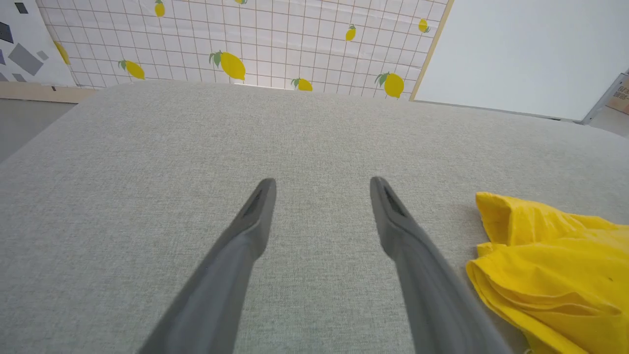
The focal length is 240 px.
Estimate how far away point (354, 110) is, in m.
0.352
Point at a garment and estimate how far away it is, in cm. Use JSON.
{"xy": [549, 271], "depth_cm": 15.4}
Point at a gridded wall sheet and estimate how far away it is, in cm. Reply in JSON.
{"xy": [344, 47], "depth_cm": 80.0}
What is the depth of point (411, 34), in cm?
78.2
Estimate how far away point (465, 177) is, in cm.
25.3
